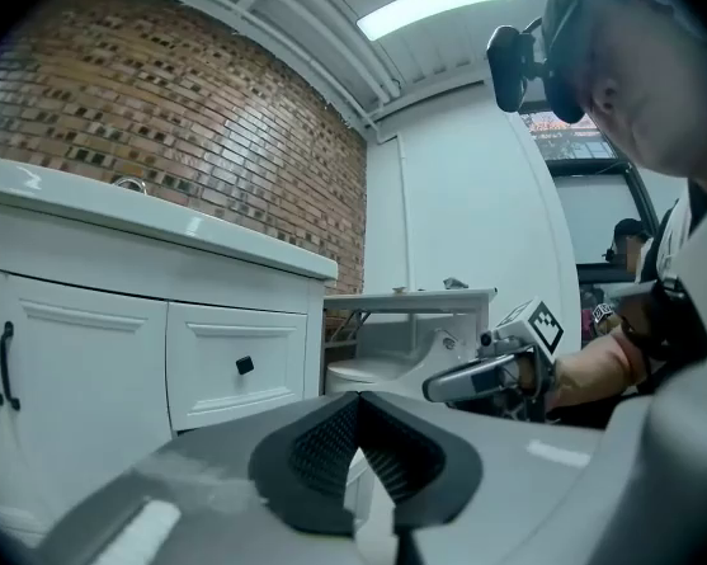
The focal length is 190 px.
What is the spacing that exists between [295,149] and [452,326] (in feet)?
4.71

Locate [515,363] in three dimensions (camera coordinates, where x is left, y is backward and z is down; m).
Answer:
(-0.177, -0.162, 0.086)

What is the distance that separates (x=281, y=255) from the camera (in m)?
0.39

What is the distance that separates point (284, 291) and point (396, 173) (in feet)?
5.11

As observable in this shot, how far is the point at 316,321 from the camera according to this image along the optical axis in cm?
48.3

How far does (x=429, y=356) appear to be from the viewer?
0.67 metres

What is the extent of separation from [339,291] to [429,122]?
1757 millimetres

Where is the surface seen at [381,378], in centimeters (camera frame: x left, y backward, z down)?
(-10.7, -67.1, 36.5)

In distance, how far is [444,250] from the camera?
48.15 inches

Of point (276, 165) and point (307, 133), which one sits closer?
point (276, 165)

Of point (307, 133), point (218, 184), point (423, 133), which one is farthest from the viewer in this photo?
point (423, 133)

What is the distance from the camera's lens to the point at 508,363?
16.3cm

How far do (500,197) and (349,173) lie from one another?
113.4cm

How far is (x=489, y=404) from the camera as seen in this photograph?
17.0cm

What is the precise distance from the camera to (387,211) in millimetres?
1500

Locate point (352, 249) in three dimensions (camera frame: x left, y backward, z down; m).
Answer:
(0.009, -1.396, -0.243)

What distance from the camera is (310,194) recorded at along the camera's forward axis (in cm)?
109.8

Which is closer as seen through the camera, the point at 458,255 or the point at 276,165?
the point at 276,165

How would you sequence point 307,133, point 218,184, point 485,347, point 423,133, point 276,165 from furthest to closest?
point 423,133
point 307,133
point 276,165
point 218,184
point 485,347

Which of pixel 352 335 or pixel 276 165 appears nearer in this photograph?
pixel 276 165

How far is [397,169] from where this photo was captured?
1523mm

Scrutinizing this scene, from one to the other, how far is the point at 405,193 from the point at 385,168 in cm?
38.2

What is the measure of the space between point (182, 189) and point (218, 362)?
2.342 ft
